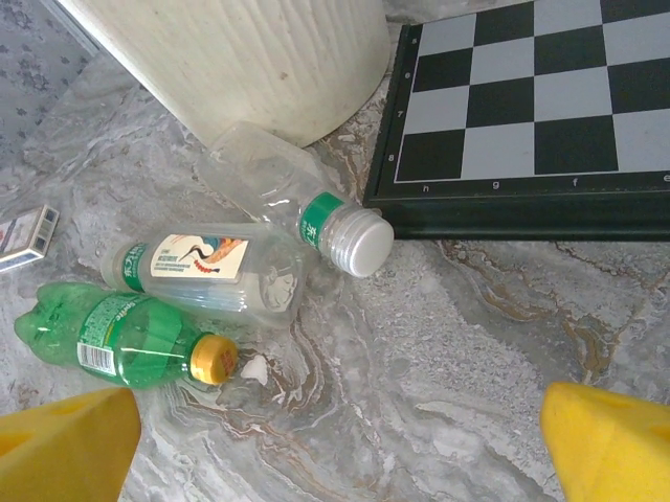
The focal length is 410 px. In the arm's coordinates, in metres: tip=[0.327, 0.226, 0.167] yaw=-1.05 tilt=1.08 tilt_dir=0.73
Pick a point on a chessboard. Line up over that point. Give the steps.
Chessboard: at (527, 107)
Going straight down, the gripper lands at: (444, 470)
Offset right in the image ≈ 0.087 m
Offset up in the image ≈ 0.189 m
Image right, in the arm's axes = (cos(yaw), sin(yaw)) = (cos(-1.05), sin(-1.05)) = (0.498, -0.867)
Image up, in the arm's axes = (-sin(yaw), cos(yaw)) = (0.867, 0.498)
Move = offset right × image right + offset up × image up = 0.087 × (0.498, -0.867) + 0.189 × (0.867, 0.498) = (0.207, 0.019) m
New position = tip + move = (0.327, 0.226) + (0.207, 0.019) = (0.534, 0.245) m
Length of the move = √(0.207² + 0.019²) = 0.208 m
Already lined up (within 0.02 m)? 0.208 ≥ 0.02, so no
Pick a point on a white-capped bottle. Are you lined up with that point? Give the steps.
White-capped bottle: at (270, 178)
Going straight down, the gripper lands at: (444, 470)
Offset right in the image ≈ -0.079 m
Offset up in the image ≈ 0.173 m
Image right, in the arm's axes = (cos(yaw), sin(yaw)) = (cos(-1.05), sin(-1.05)) = (0.498, -0.867)
Image up, in the arm's axes = (-sin(yaw), cos(yaw)) = (0.867, 0.498)
Move = offset right × image right + offset up × image up = -0.079 × (0.498, -0.867) + 0.173 × (0.867, 0.498) = (0.111, 0.155) m
New position = tip + move = (0.327, 0.226) + (0.111, 0.155) = (0.438, 0.381) m
Length of the move = √(0.111² + 0.155²) = 0.191 m
Lined up (within 0.02 m)? 0.191 ≥ 0.02, so no
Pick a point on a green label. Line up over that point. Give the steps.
Green label: at (315, 217)
Going straight down, the gripper lands at: (444, 470)
Offset right in the image ≈ -0.050 m
Offset up in the image ≈ 0.139 m
Image right, in the arm's axes = (cos(yaw), sin(yaw)) = (cos(-1.05), sin(-1.05)) = (0.498, -0.867)
Image up, in the arm's axes = (-sin(yaw), cos(yaw)) = (0.867, 0.498)
Move = offset right × image right + offset up × image up = -0.050 × (0.498, -0.867) + 0.139 × (0.867, 0.498) = (0.096, 0.113) m
New position = tip + move = (0.327, 0.226) + (0.096, 0.113) = (0.423, 0.339) m
Length of the move = √(0.096² + 0.113²) = 0.148 m
Already lined up (within 0.02 m)? 0.148 ≥ 0.02, so no
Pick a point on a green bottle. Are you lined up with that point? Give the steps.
Green bottle: at (129, 339)
Going straight down, the gripper lands at: (444, 470)
Offset right in the image ≈ -0.174 m
Offset up in the image ≈ 0.075 m
Image right, in the arm's axes = (cos(yaw), sin(yaw)) = (cos(-1.05), sin(-1.05)) = (0.498, -0.867)
Image up, in the arm's axes = (-sin(yaw), cos(yaw)) = (0.867, 0.498)
Move = offset right × image right + offset up × image up = -0.174 × (0.498, -0.867) + 0.075 × (0.867, 0.498) = (-0.022, 0.188) m
New position = tip + move = (0.327, 0.226) + (-0.022, 0.188) = (0.305, 0.414) m
Length of the move = √((-0.022)² + 0.188²) = 0.189 m
Lined up (within 0.02 m)? 0.189 ≥ 0.02, so no
